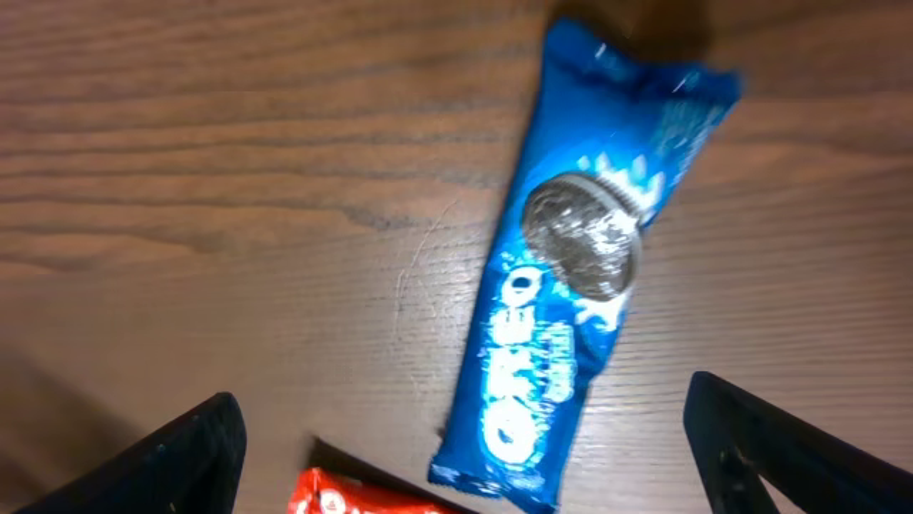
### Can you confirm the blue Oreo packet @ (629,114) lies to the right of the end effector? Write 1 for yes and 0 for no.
1

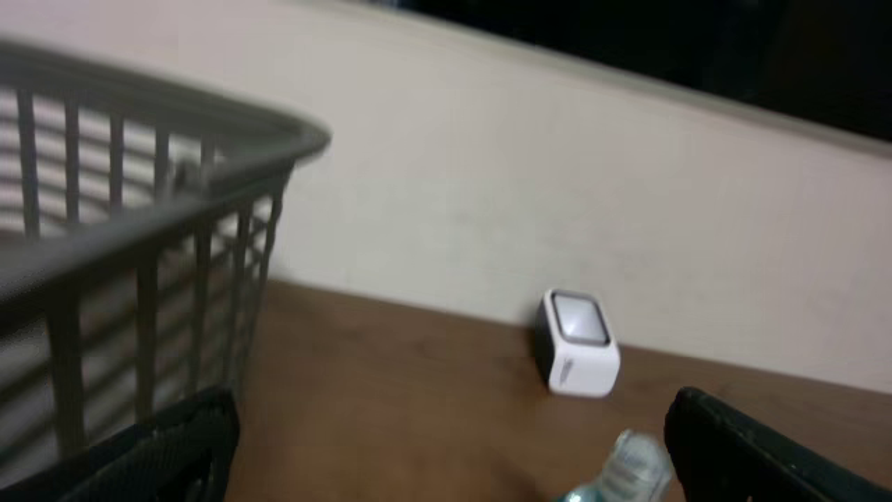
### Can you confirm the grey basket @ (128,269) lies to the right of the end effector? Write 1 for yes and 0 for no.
0

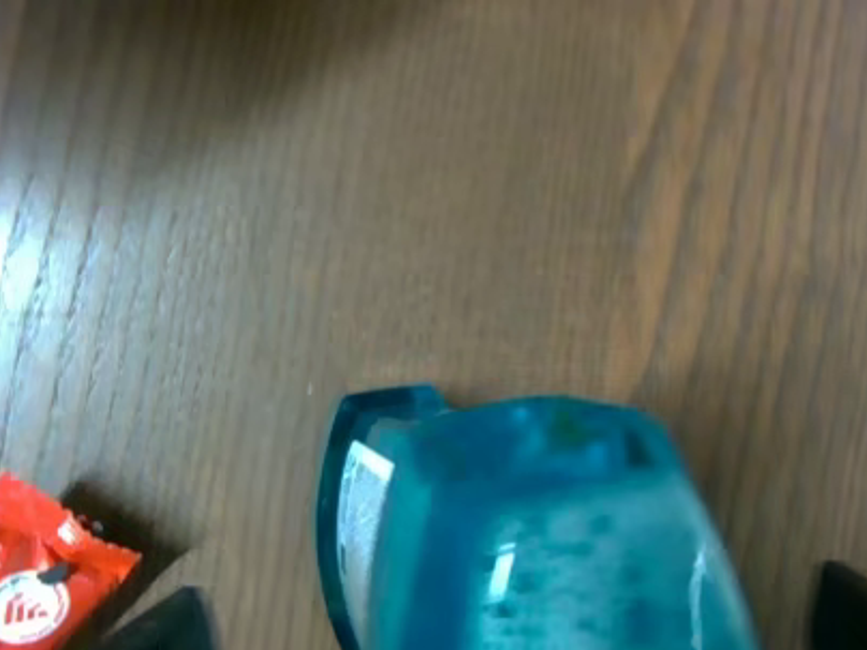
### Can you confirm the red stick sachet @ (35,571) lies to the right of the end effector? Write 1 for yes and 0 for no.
0

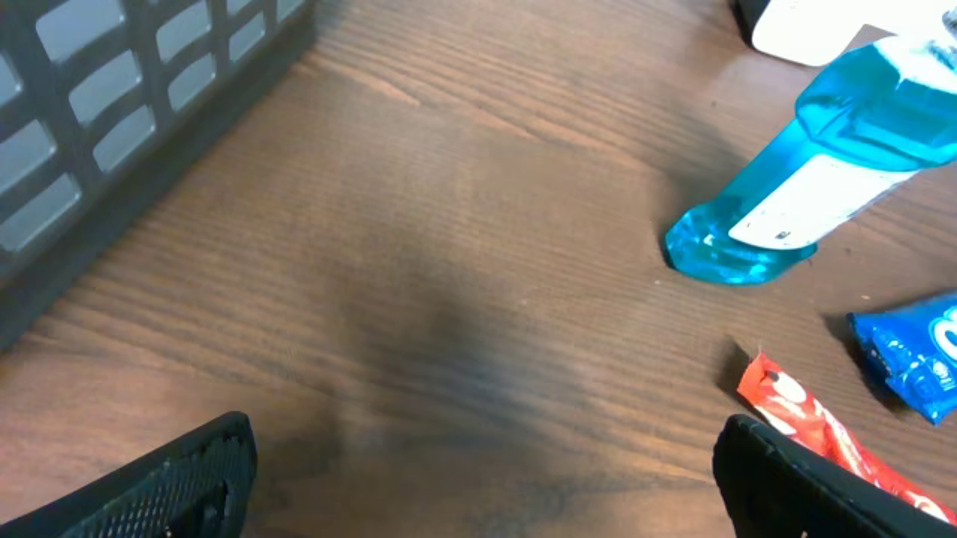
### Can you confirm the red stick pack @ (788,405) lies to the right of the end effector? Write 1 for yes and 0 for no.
1

